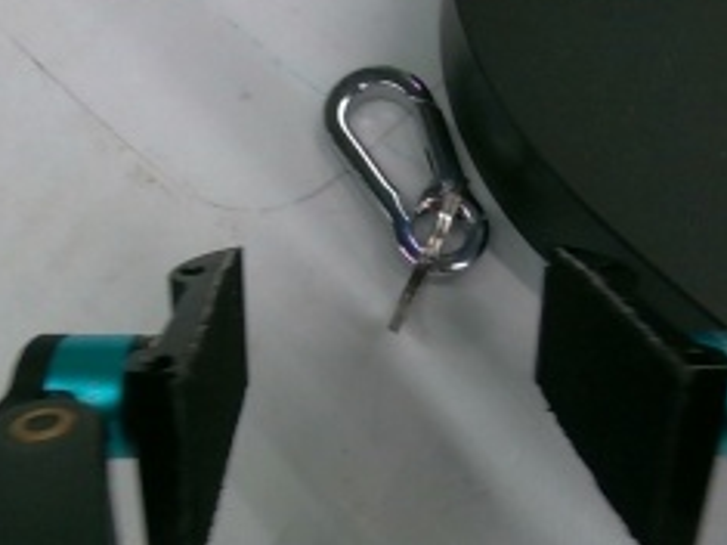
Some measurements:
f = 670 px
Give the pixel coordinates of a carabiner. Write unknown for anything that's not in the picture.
(397, 184)
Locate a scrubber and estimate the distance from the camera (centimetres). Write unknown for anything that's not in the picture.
unknown
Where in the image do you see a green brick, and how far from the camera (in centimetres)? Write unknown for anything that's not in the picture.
unknown
